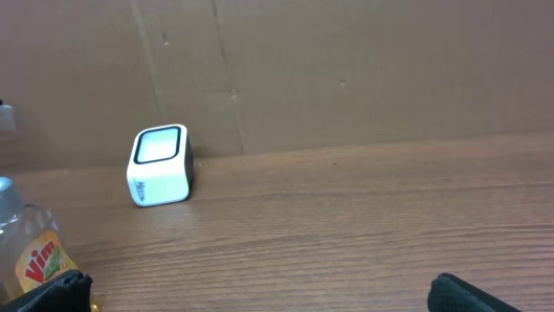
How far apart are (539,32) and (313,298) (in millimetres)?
516

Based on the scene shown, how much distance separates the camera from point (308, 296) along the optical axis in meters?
0.320

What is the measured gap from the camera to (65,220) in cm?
51.6

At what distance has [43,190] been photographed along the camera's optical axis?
0.635 meters

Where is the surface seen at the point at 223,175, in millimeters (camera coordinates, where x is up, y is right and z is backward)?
(-34, -92, -583)

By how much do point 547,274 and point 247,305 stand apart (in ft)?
0.902

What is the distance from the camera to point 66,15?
0.592m

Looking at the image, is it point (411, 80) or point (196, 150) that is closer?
point (411, 80)

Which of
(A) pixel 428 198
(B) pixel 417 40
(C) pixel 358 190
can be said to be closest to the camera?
(A) pixel 428 198

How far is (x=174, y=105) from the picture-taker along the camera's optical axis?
0.634m

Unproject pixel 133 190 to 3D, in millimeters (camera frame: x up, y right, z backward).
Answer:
(-51, -216, -503)

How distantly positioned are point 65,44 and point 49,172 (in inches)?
10.96

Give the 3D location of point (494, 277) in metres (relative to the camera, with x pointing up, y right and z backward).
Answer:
(-0.113, 0.201, -0.312)

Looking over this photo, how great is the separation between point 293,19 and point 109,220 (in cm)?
42.2

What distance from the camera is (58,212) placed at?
0.541 m

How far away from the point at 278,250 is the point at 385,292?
125mm

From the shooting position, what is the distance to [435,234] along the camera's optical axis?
0.376 meters

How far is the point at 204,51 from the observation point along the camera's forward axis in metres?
0.587

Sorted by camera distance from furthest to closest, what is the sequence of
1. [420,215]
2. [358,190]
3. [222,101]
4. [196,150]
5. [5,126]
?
[196,150] > [222,101] > [358,190] > [420,215] > [5,126]

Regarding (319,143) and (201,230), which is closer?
(201,230)

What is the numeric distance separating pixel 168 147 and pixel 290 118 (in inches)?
8.66

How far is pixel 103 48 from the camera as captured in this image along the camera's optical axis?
1.993ft

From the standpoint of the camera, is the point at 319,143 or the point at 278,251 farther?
the point at 319,143
